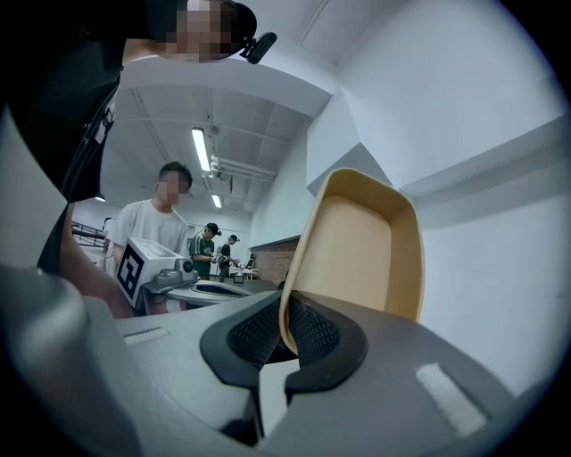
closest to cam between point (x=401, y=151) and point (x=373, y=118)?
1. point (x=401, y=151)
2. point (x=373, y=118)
1
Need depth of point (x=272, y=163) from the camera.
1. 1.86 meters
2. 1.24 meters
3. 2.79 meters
3
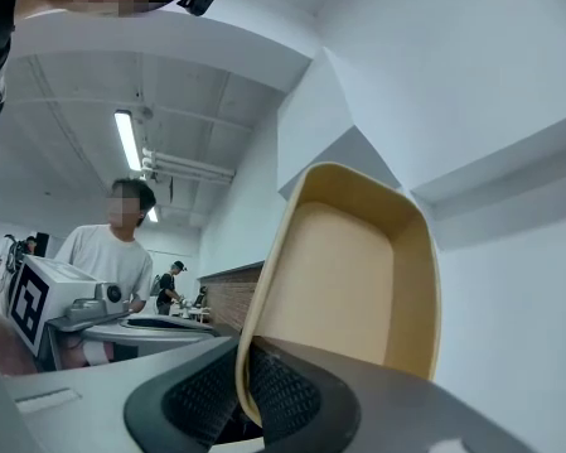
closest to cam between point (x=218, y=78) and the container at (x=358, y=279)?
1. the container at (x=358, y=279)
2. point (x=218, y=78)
1
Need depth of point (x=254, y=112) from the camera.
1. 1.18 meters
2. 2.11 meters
2
